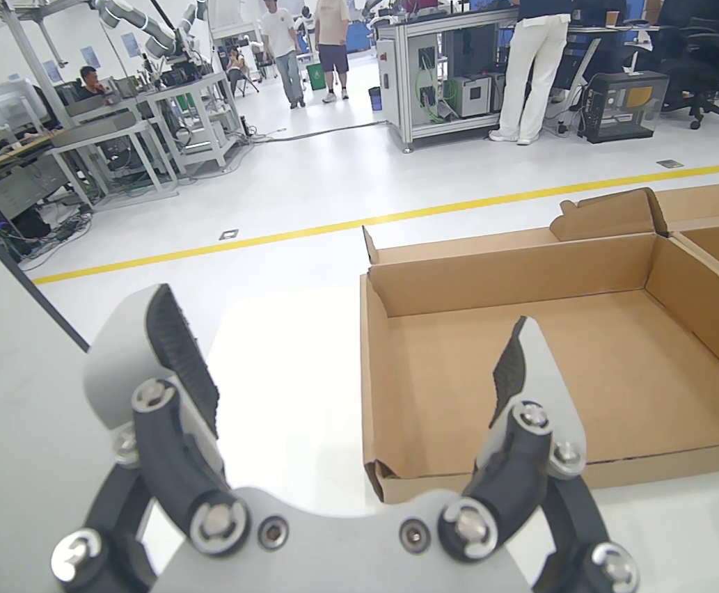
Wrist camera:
Input: How far away does the spot at pixel (320, 355) sit from the point where this was shot (m)?
Output: That's 0.38 m.
Input: What depth would a depth sensor at the camera report for the spot at pixel (186, 424) (m)?
Output: Looks like 0.08 m.
Input: how far away is the spot at pixel (20, 221) from the camera in this shot
(Unit: m)
Output: Depth: 2.74 m.
Input: Which of the spot at pixel (105, 213) and the spot at pixel (322, 325) is at the front, depth-wise?
Output: The spot at pixel (322, 325), it seems.
Input: Which has more distance from the camera: the spot at pixel (371, 182) or the spot at pixel (139, 48)?
Output: The spot at pixel (139, 48) is deeper.
